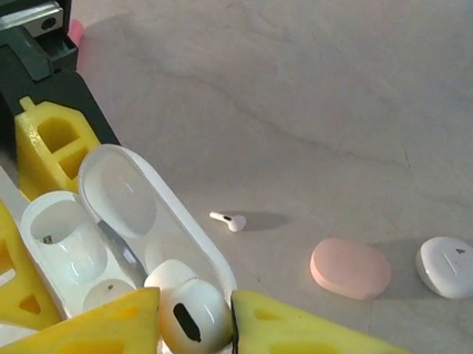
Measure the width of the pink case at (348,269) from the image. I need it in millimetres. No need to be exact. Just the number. 60
